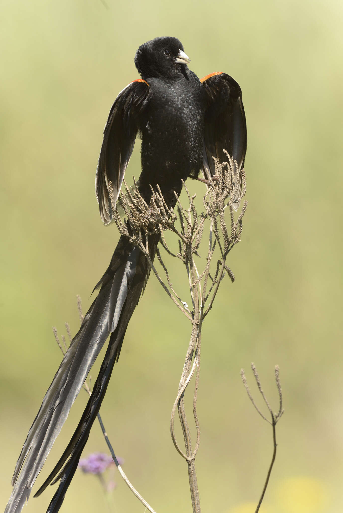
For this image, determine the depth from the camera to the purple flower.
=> Roughly 412mm.
